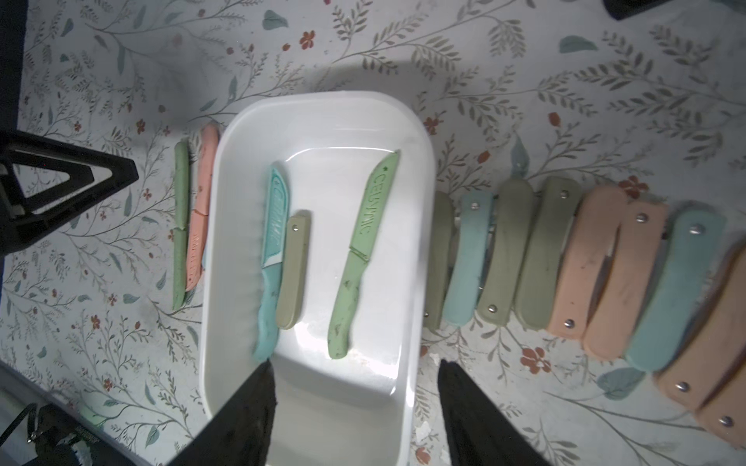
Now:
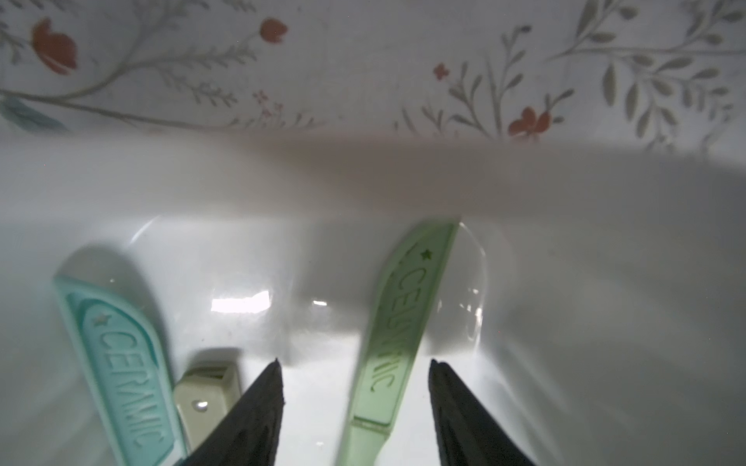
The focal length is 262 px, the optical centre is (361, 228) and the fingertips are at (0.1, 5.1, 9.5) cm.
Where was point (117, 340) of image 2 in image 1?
[277, 193]
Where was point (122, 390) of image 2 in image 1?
[272, 215]
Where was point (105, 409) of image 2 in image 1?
[265, 222]
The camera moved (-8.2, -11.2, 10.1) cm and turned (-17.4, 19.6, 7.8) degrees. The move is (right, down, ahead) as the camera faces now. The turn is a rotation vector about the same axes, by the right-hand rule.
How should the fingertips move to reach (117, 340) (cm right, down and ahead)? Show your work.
Match in image 1: (277, 193)
Lens distortion: small
Corrected for the turn = (277, 193) rotated by (17.4, -19.6, -7.8) degrees = (132, 111)
Parallax in y = 111 − 340 = -229 px
Pixels from centre = 111 − 228 = -117 px
Depth = (focal length × move down − pixels from centre × move ahead) / parallax = (262 × (-11.2) − (-117) × 10.1) / (-229) = (-2934.4 − (-1181.7)) / (-229) = -1752.7 / (-229) = 7.7 cm
Right of the camera ≈ -7.2 cm
Down from the camera ≈ 3.1 cm
From the fingertips = (right, down, depth) − fingertips = (-7.2, 3.1, 7.7) − (0.1, 5.1, 9.5) = (-7.3, -2.0, -1.8) cm
Is that point where the fingertips would close? no
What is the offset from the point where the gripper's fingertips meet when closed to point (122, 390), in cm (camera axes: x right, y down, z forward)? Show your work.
Match in image 1: (272, 215)
Lens distortion: small
Corrected for the turn = (272, 215) rotated by (17.4, -19.6, -7.8) degrees = (135, 142)
Parallax in y = 142 − 390 = -248 px
Pixels from centre = 142 − 228 = -86 px
Depth = (focal length × move down − pixels from centre × move ahead) / parallax = (262 × (-11.2) − (-86) × 10.1) / (-248) = (-2934.4 − (-868.6)) / (-248) = -2065.8 / (-248) = 8.3 cm
Right of the camera ≈ -7.6 cm
Down from the camera ≈ 4.8 cm
From the fingertips = (right, down, depth) − fingertips = (-7.6, 4.8, 8.3) − (0.1, 5.1, 9.5) = (-7.7, -0.3, -1.2) cm
Is that point where the fingertips would close? no
